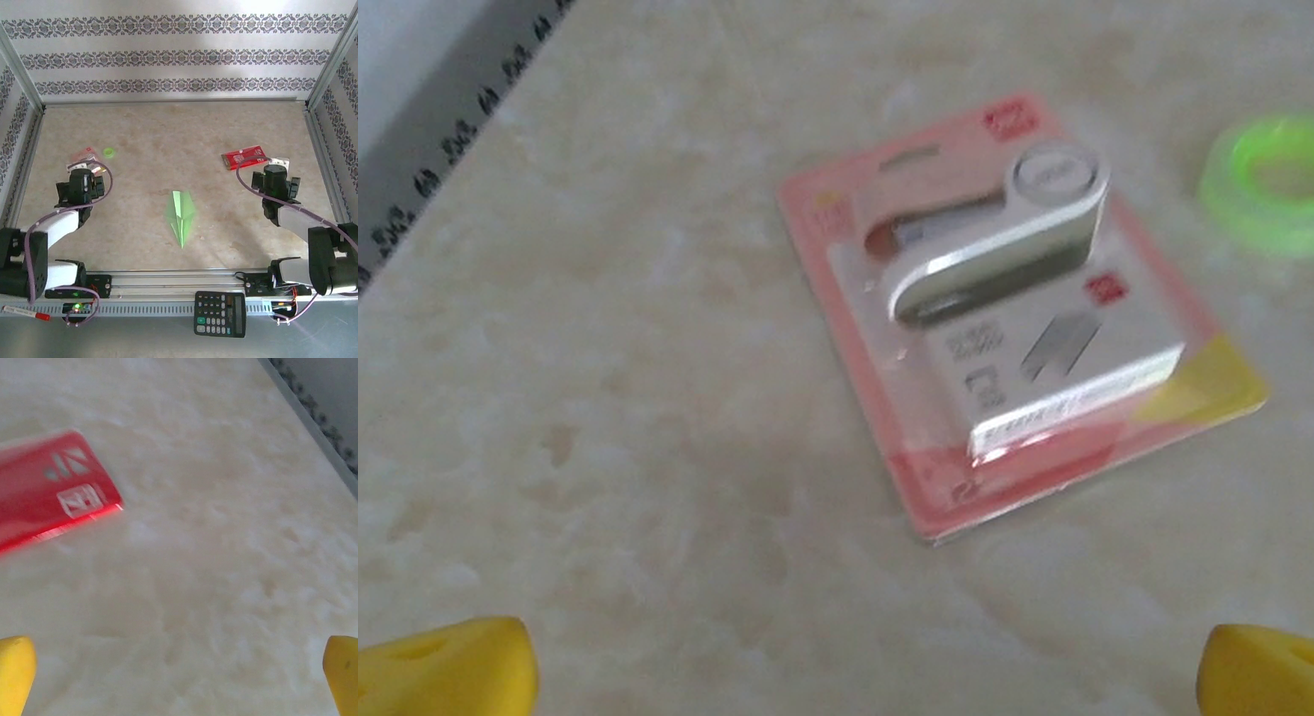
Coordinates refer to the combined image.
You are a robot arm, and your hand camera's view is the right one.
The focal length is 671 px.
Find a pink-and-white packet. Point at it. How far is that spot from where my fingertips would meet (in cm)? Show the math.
Where the fingertips would meet: at (865, 656), depth ≈ 9.4 cm
Pink-and-white packet: at (1007, 321), depth ≈ 17.2 cm
Ahead = object depth − fingertip depth = 17.2 − 9.4 = 7.8 cm
Right of the fingertips ≈ 3.7 cm
Down from the fingertips ≈ -5.8 cm
Straight-line distance = √(ahead² + right² + down²) = √(7.8² + 3.7² + (-5.8)²) = 10.4 cm
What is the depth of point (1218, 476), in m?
0.16
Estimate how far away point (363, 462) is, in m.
0.21
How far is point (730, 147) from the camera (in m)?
0.25
